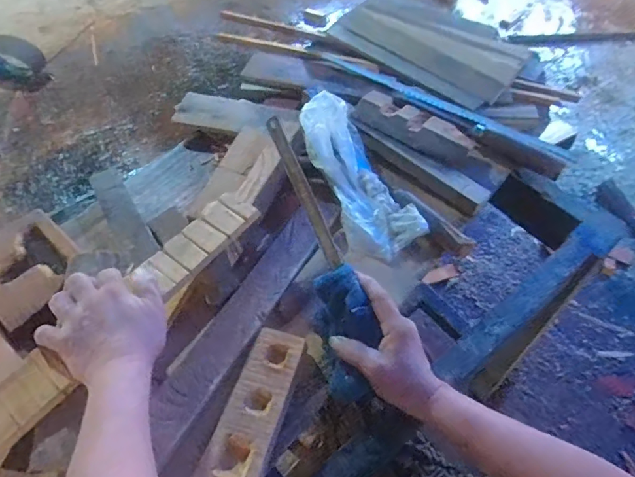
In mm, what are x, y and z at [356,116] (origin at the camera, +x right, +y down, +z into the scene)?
(57, -179, 661)

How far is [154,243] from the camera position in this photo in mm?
573

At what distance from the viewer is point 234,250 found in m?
0.537

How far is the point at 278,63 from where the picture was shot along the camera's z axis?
31.26 inches

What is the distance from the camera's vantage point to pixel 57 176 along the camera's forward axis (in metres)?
1.673

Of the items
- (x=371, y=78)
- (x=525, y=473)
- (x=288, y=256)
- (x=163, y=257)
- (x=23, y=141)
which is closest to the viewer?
(x=525, y=473)

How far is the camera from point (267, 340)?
474 mm

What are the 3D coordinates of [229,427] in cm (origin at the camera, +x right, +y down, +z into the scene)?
(-8.0, 17.4, 42.8)

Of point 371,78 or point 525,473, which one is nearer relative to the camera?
point 525,473

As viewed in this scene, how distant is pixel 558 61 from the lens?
218.7 centimetres

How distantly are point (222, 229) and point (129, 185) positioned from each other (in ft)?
0.738

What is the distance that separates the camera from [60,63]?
2128 millimetres

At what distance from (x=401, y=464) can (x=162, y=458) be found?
0.862ft

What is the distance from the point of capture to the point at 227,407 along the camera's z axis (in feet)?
1.447

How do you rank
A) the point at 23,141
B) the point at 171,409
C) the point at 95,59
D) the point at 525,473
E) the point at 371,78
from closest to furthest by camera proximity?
the point at 525,473 → the point at 171,409 → the point at 371,78 → the point at 23,141 → the point at 95,59

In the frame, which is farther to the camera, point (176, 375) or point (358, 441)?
point (358, 441)

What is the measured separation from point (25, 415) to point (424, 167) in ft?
1.690

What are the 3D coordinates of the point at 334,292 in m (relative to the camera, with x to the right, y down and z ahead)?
(0.018, 0.054, 0.462)

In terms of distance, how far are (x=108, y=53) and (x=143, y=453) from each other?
222.2 cm

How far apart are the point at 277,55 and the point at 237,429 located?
63.1cm

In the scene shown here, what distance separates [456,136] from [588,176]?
4.119 ft

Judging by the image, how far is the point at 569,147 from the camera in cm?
175.6

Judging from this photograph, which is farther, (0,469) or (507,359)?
(507,359)
